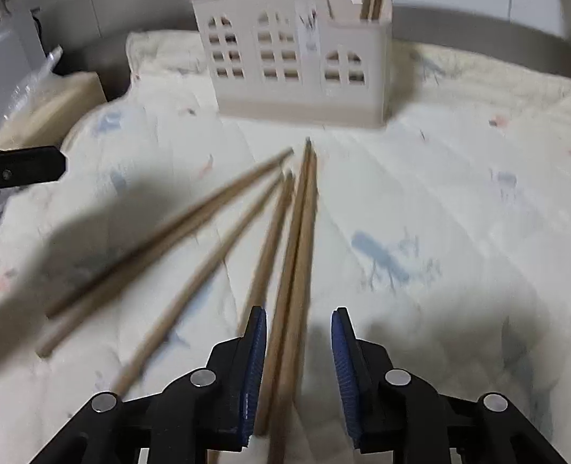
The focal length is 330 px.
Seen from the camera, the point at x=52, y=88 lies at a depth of 43.1cm.
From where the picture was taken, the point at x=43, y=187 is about 30.9cm away.
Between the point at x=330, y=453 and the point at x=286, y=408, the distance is 2.9cm.
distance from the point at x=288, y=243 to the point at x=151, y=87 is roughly 38.0cm
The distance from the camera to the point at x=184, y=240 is 22.5cm.
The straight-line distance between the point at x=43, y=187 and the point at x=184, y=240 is 23.8cm.
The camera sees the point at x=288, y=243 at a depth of 20.7cm.
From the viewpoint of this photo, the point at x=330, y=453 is 11.9cm away.
